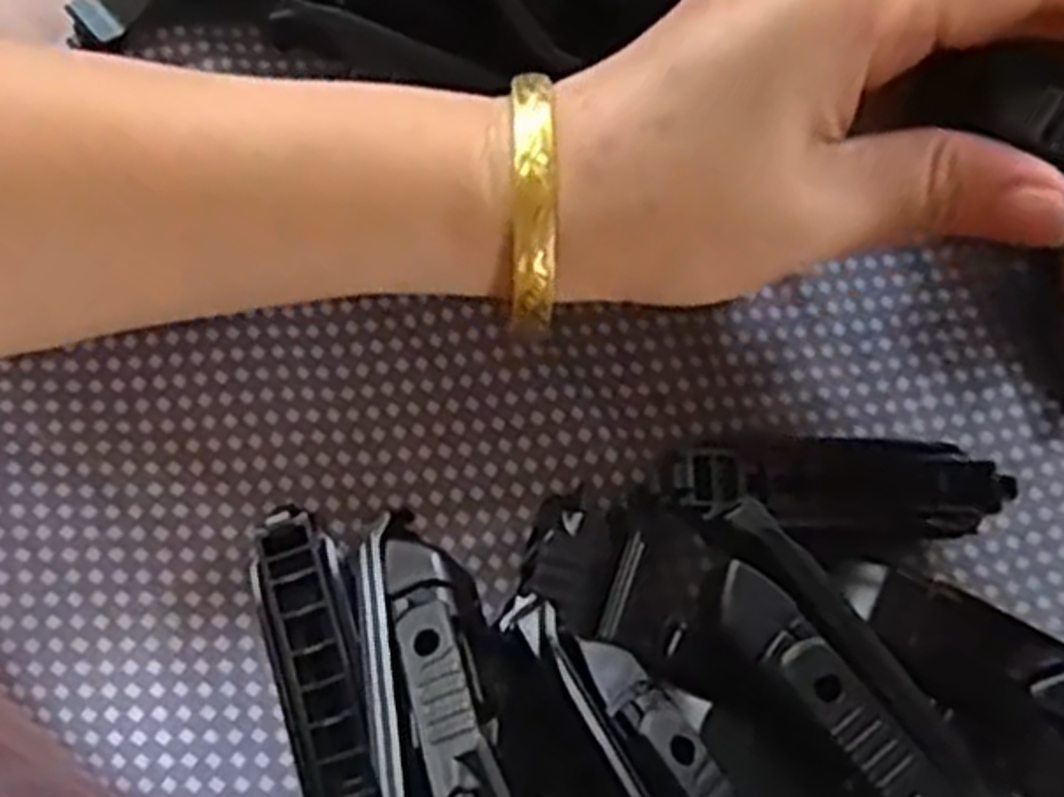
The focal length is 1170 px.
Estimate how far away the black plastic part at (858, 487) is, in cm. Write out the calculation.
Edges: (655, 480), (1017, 494)
Physical size ~ 7.9 cm
Size in pixels = sqrt((1017 - 655)**2 + (494 - 480)**2) = 362 px
Distance from the camera = focal length * physical size / size in pixels = 1170 * 7.9 / 362 = 25.5 cm
